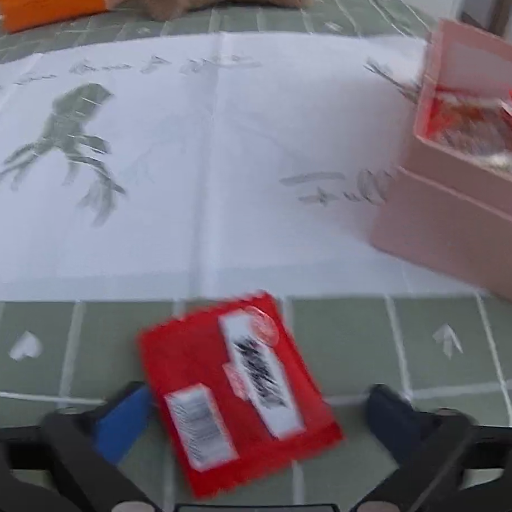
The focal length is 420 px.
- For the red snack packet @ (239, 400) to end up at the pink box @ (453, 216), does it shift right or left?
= right
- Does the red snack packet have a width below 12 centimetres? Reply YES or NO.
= YES
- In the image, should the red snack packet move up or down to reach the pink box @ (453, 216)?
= up
